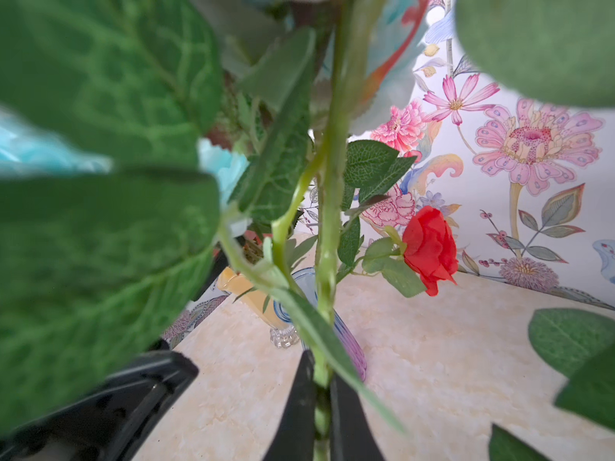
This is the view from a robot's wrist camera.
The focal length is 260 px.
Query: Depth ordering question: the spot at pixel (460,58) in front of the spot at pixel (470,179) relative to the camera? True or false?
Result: true
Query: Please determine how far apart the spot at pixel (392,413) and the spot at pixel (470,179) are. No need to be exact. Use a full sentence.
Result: The spot at pixel (470,179) lies at a distance from the spot at pixel (392,413) of about 40 centimeters.
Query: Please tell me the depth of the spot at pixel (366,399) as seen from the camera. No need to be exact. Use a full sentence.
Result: The spot at pixel (366,399) appears at a camera distance of 46 centimeters.
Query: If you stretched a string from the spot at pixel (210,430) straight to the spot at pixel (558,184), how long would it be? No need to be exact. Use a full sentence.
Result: In the real scene, the spot at pixel (210,430) and the spot at pixel (558,184) are separated by 74 centimeters, point to point.
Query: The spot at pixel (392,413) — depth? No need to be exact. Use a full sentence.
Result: Measured from the camera, the spot at pixel (392,413) is 42 centimeters away.
